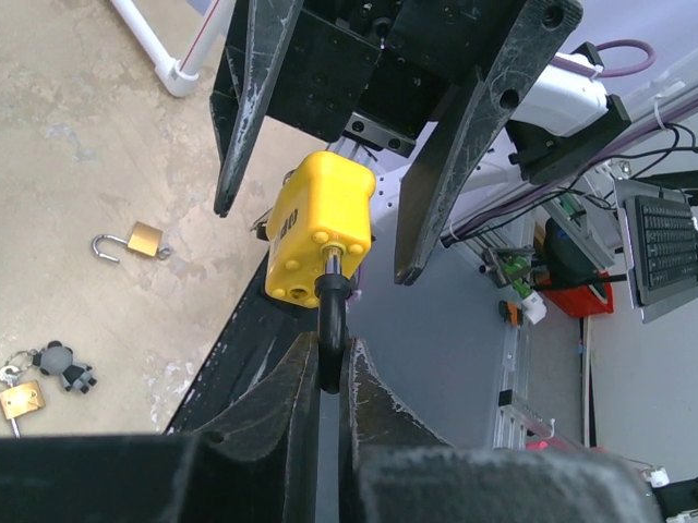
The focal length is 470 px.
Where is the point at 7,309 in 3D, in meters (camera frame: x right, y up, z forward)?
(-0.325, -0.046, 0.447)

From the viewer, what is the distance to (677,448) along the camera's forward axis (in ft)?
7.169

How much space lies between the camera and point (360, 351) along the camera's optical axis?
0.407ft

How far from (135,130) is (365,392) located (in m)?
0.617

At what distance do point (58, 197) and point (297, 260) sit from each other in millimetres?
477

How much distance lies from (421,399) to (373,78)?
614 millimetres

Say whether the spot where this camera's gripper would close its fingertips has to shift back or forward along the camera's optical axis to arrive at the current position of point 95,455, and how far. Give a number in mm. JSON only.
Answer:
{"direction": "back", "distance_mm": 116}

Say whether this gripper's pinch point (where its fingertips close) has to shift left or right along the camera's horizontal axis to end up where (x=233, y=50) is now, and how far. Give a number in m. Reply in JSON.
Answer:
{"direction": "left", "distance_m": 0.041}

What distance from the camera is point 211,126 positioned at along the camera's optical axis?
0.689 meters

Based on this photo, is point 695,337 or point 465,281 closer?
point 465,281

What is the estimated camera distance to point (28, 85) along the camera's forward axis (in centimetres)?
54.3

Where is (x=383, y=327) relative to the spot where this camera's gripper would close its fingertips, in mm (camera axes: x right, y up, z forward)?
(60, -79, 595)

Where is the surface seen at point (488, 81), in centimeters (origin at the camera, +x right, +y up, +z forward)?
(5.2, 6.8, 17.5)

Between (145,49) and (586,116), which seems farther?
(145,49)

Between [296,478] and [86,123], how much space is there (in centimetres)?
62.2

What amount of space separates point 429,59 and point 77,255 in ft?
1.500

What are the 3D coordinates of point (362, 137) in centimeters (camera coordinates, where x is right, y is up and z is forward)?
(0.7, 6.0, 22.7)

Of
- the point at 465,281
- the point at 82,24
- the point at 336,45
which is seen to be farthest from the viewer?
the point at 465,281

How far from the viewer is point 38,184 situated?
50.9 centimetres

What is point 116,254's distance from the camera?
0.532 m

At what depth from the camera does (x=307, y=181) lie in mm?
158

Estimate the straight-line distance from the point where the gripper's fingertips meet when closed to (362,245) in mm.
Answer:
32

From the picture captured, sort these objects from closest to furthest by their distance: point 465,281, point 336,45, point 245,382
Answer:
point 336,45
point 245,382
point 465,281

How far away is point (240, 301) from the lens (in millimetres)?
609

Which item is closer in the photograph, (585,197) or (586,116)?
(586,116)

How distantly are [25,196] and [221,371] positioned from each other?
0.919 feet

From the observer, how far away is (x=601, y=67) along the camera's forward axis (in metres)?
0.439
